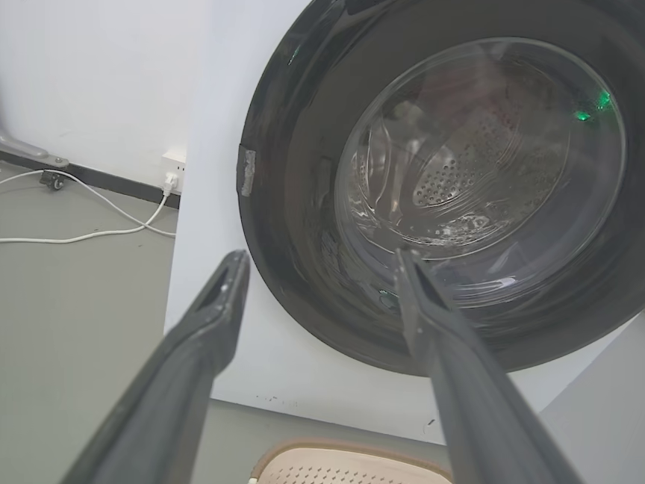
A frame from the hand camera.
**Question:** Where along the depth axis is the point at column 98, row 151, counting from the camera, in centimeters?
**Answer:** About 102.3 centimetres

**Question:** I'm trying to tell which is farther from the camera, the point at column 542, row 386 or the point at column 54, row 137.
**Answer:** The point at column 54, row 137

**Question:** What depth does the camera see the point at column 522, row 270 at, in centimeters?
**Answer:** About 45.4 centimetres

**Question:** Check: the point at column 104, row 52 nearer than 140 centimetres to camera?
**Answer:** Yes

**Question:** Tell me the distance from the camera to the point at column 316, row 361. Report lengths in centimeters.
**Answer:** About 54.5 centimetres

